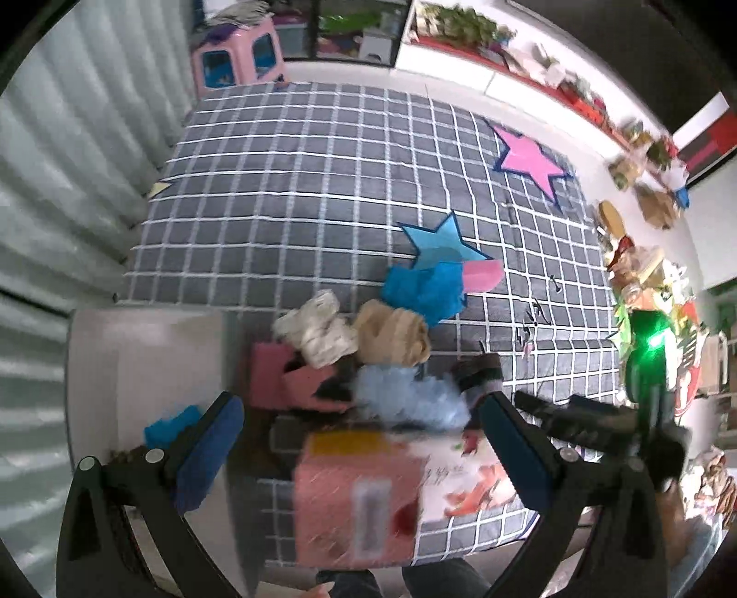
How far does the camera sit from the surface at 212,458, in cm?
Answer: approx. 7.6 cm
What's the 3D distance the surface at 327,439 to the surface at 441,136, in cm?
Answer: approx. 46.8 cm
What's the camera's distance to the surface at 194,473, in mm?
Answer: approx. 64 mm
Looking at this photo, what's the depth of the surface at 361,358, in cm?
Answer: approx. 27.5 cm
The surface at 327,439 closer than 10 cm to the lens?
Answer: nope
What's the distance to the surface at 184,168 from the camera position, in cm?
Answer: approx. 32.3 cm
